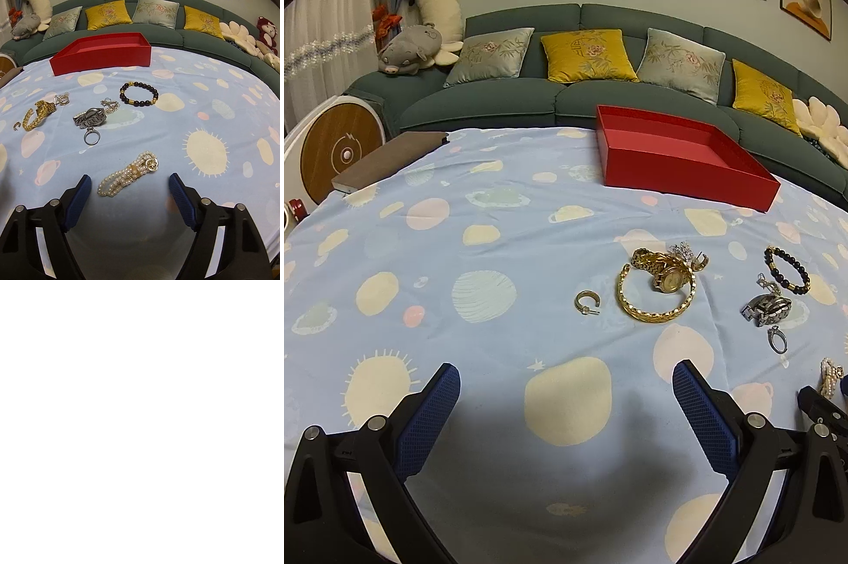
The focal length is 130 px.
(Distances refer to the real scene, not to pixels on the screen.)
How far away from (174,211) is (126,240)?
0.167 ft

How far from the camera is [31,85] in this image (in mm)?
241

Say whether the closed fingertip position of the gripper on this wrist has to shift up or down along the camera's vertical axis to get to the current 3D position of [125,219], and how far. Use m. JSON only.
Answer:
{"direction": "down", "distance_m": 0.033}

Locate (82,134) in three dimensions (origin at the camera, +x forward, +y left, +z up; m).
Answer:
(0.153, 0.072, 0.006)

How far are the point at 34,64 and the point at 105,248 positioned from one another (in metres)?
0.63

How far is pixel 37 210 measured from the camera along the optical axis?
0.191 feet

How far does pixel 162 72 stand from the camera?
252 mm

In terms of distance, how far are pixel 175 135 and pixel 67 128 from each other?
141mm

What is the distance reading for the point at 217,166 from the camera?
13.3 cm

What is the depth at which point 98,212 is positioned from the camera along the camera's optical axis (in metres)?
0.10

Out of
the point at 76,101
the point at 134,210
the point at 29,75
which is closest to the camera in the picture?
the point at 134,210

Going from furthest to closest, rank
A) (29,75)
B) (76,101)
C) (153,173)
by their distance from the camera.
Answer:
(29,75) > (76,101) > (153,173)

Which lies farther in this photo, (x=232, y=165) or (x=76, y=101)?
(x=76, y=101)

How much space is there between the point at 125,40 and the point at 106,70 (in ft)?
0.82

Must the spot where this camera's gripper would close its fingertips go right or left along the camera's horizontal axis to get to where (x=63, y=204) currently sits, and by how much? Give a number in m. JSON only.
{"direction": "left", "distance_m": 0.040}

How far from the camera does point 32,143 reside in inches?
5.53

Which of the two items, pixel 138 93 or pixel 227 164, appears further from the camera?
pixel 138 93

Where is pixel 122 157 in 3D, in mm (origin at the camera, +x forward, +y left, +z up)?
(138, 19, -18)

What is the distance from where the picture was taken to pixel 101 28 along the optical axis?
2.622 ft

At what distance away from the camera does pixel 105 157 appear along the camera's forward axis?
0.447 feet

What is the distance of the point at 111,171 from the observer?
5.00 inches

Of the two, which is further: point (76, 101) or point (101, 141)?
point (76, 101)

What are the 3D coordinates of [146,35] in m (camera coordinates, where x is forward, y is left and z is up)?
(0.699, -0.065, 0.711)

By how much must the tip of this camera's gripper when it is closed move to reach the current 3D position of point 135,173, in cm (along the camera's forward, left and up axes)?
(-0.9, -0.6, 0.5)

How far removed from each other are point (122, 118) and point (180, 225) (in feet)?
0.46

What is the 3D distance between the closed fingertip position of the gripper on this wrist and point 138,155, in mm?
24

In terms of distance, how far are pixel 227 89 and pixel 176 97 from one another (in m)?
0.15
